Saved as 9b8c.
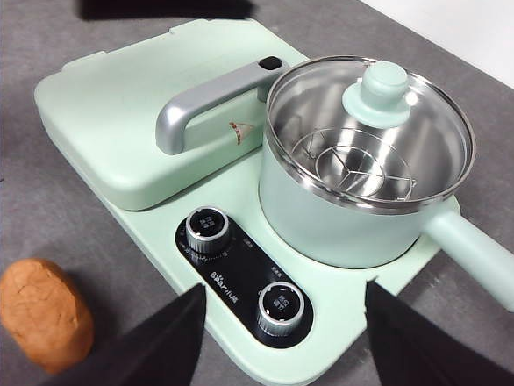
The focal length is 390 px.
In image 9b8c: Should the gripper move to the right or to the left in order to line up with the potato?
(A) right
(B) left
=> B
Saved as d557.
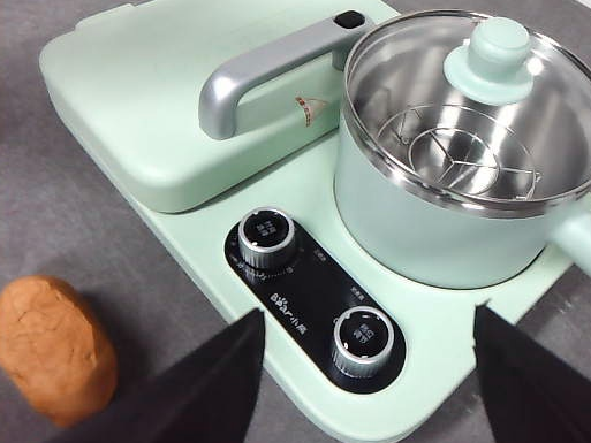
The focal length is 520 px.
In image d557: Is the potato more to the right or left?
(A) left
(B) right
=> A
